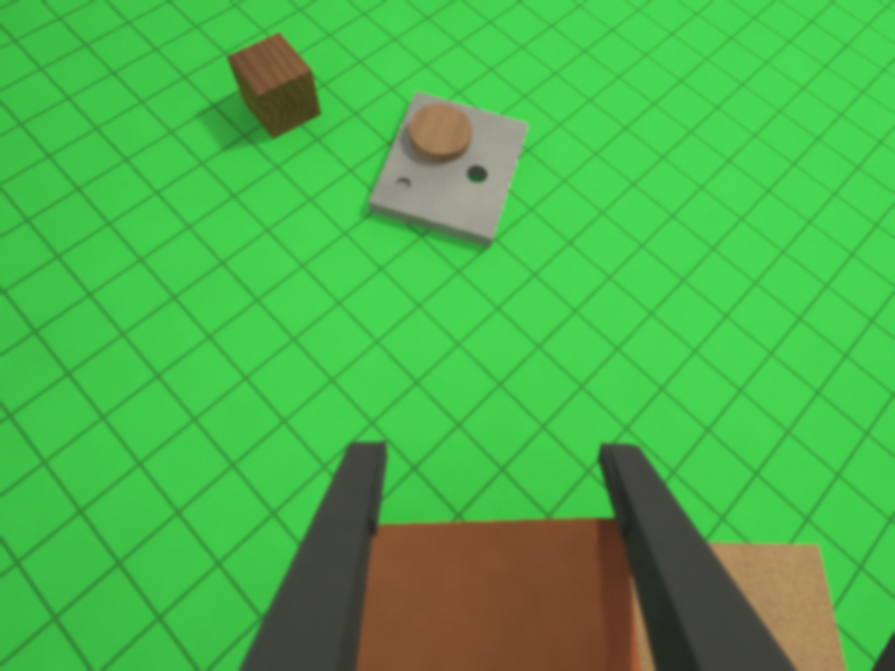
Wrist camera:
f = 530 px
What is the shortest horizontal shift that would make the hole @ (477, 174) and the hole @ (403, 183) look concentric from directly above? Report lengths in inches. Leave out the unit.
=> 1.7
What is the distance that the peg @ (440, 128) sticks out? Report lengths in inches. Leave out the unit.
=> 0.3
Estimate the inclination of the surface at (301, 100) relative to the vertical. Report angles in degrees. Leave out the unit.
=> 0
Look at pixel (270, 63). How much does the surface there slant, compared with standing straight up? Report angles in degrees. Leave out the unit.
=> 90
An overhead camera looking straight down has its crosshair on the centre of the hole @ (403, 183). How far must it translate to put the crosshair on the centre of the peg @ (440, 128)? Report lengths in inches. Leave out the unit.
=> 1.6
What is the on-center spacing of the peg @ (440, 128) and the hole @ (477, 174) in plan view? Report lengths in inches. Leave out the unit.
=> 1.3
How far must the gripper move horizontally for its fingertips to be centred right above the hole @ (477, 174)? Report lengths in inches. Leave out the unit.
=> 7.0
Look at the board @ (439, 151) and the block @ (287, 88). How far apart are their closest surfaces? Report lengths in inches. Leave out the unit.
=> 2.0
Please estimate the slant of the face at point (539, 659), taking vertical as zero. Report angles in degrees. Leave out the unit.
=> 26
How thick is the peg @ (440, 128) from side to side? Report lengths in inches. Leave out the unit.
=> 1.4
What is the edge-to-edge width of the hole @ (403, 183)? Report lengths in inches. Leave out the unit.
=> 0.3
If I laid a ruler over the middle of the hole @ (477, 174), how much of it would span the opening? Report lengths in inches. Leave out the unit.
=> 0.5
